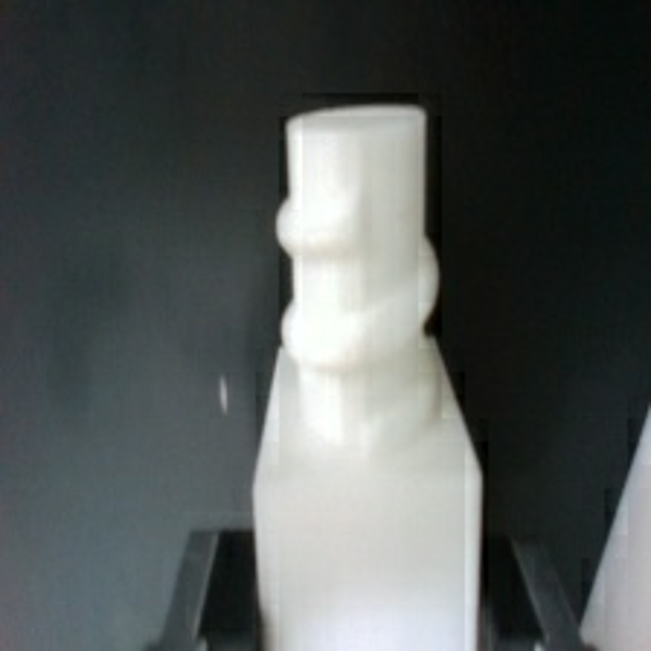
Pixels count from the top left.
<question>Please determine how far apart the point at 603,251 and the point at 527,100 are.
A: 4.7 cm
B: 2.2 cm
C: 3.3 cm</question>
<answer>B</answer>
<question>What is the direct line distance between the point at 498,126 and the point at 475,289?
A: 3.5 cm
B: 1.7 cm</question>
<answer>B</answer>
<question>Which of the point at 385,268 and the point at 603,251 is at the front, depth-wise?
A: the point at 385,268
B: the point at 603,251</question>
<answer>A</answer>
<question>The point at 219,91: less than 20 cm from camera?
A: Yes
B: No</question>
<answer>A</answer>
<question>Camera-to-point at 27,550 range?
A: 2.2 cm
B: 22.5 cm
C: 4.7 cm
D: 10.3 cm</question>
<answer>D</answer>
